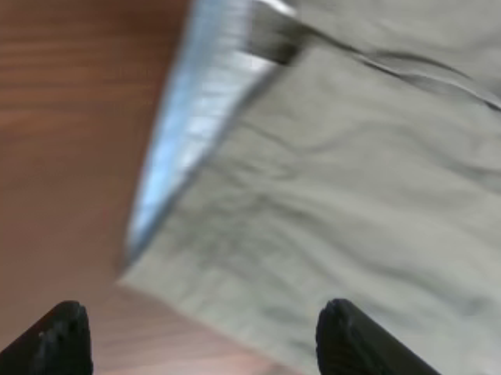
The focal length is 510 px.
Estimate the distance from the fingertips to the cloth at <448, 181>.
32.1 centimeters away.
